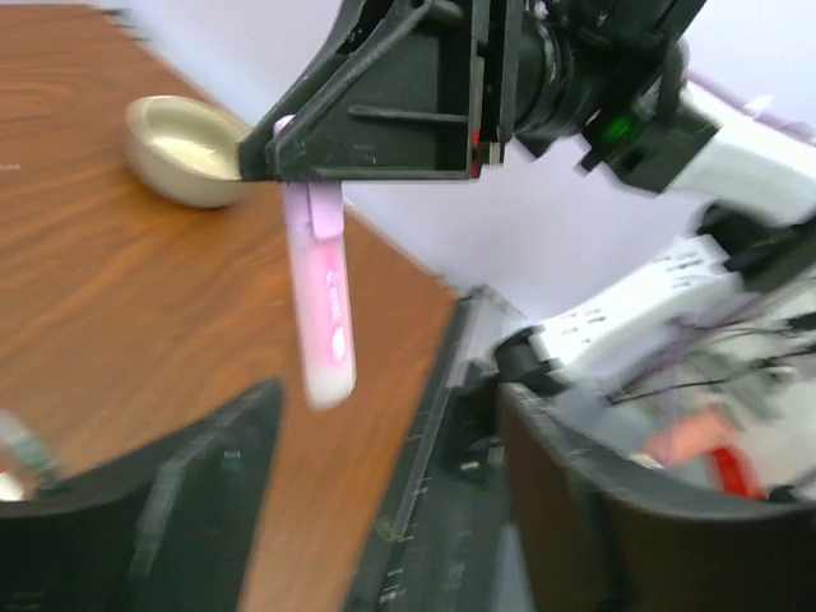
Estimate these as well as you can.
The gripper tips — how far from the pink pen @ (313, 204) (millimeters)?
The pink pen @ (313, 204) is 80 mm away.
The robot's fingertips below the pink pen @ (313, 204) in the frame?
Yes.
